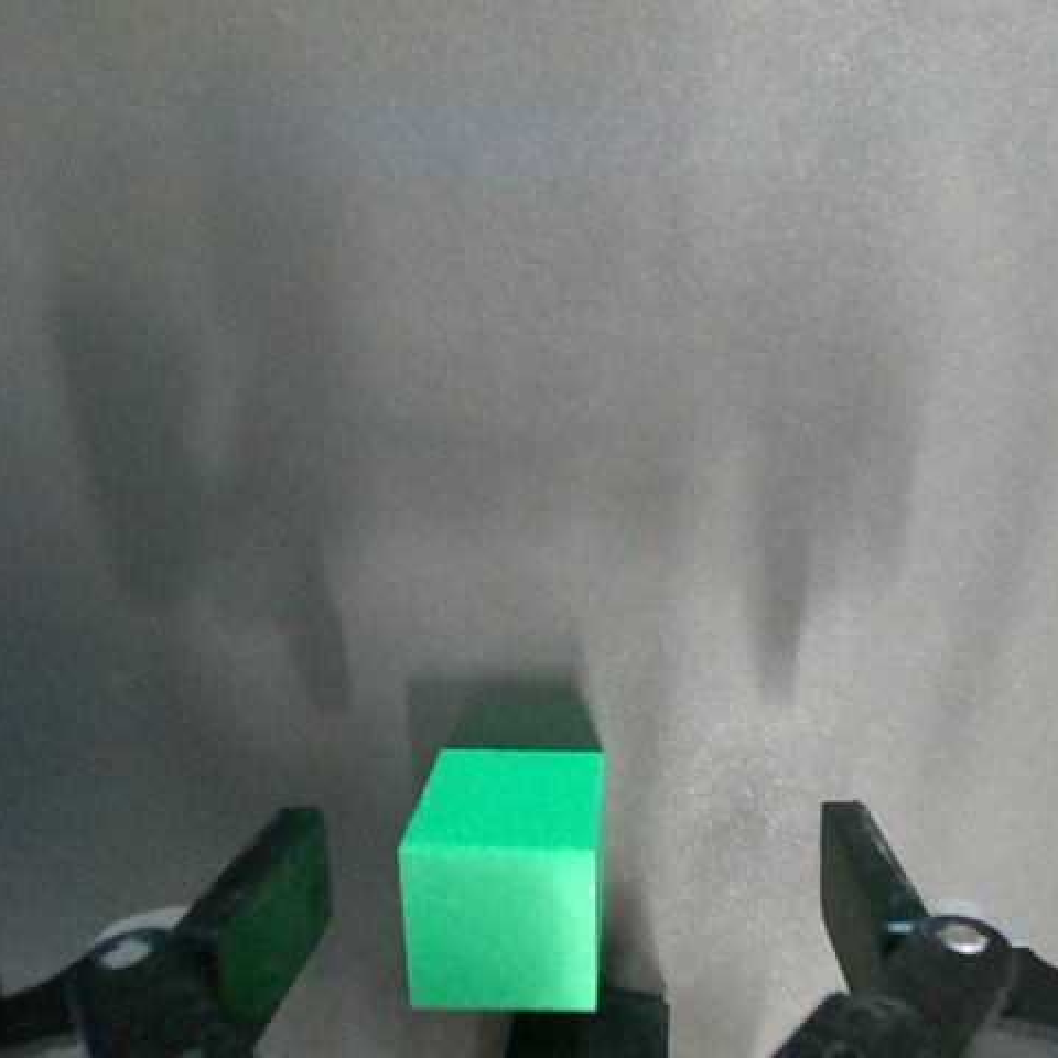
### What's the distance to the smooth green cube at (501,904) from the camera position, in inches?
5.8 in

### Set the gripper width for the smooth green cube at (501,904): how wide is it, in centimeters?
3.5 cm

